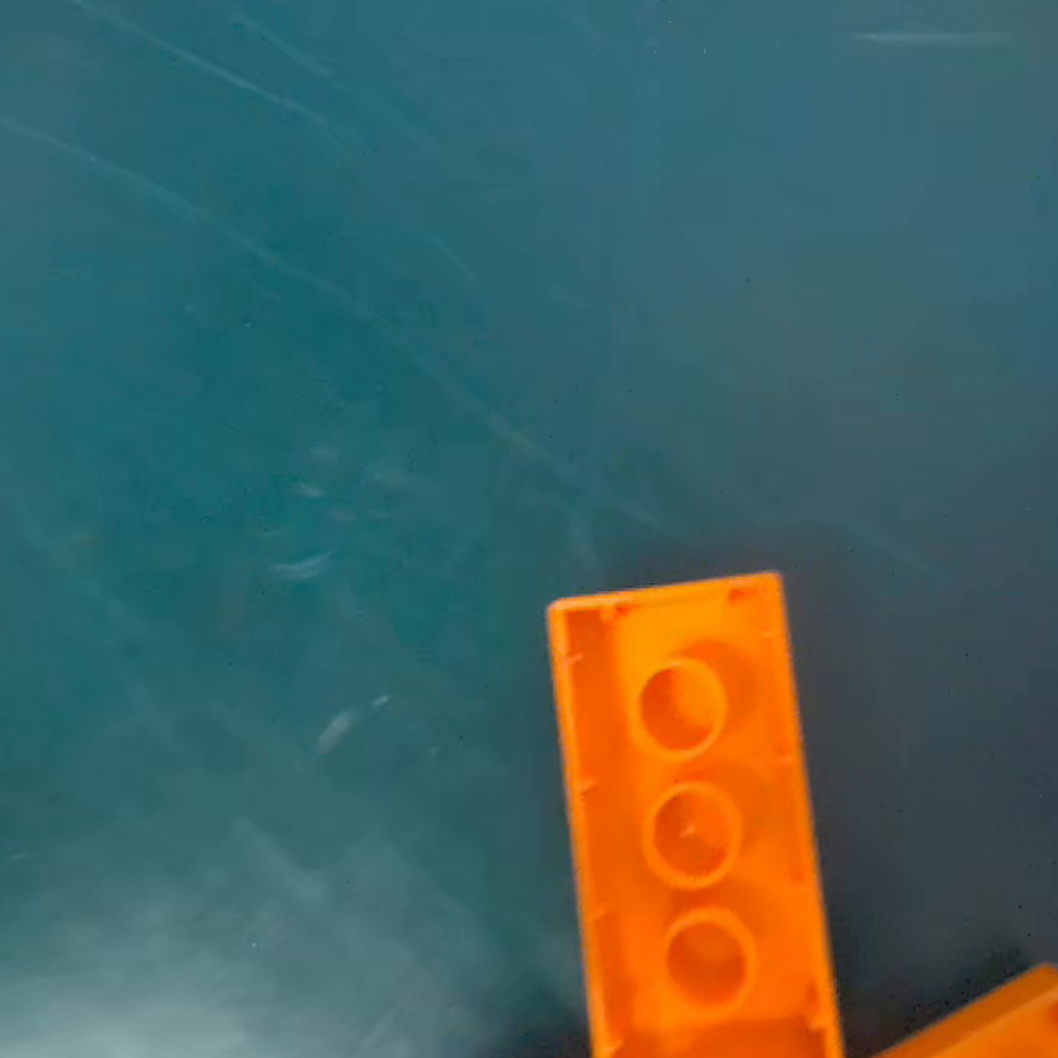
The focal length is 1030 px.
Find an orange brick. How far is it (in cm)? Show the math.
Position in the image: (713, 1016)
Edge pixels: (574, 861), (812, 831)
Apparent size = sqrt((812 - 574)^2 + (861 - 831)^2) = 240 px
Real size: about 3.1 cm
Distance from the camera = focal length * real size / apparent size = 1030 * 3.1 / 240 = 13.3 cm
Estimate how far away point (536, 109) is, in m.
0.164
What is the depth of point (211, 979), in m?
0.152
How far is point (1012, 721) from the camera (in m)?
0.149
